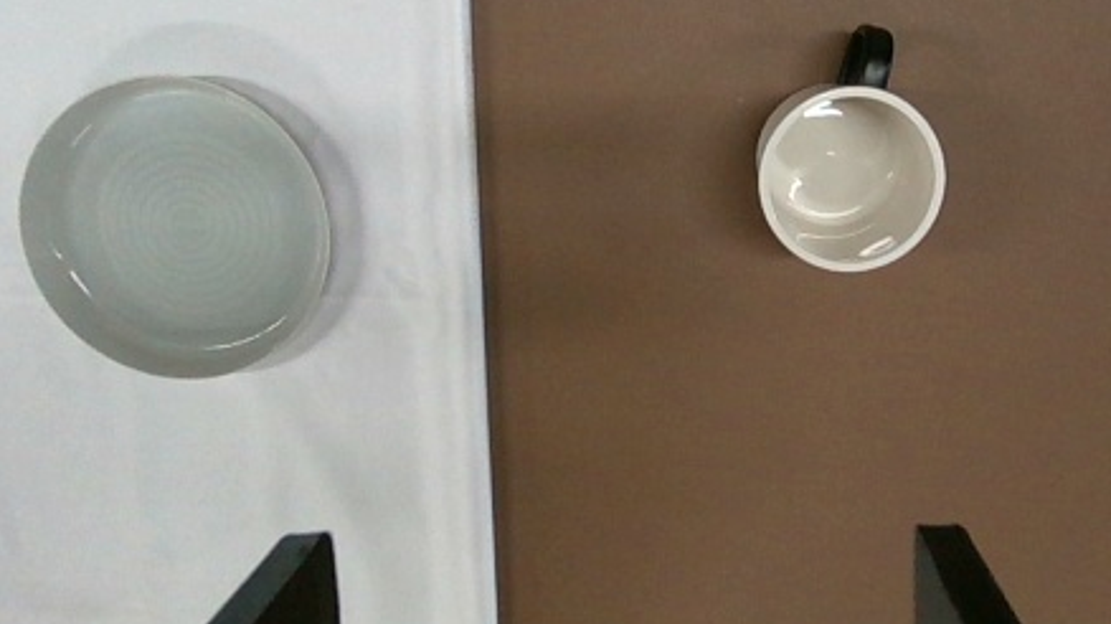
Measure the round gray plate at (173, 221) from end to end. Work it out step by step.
True size ≈ 18.6 cm
Edges: (21, 227), (333, 227)
Size in pixels = 333 - 21 = 312 px
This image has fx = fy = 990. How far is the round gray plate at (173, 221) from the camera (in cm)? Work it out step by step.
Depth = focal length · true size / size in pixels = 990 · 18.6 / 312 = 59.0 cm
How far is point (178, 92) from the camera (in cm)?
56.2
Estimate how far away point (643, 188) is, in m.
0.578
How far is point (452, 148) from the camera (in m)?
0.572
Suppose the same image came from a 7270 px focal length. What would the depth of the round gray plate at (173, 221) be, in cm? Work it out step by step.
Depth = focal length · true size / size in pixels = 7270 · 18.6 / 312 = 433.4 cm
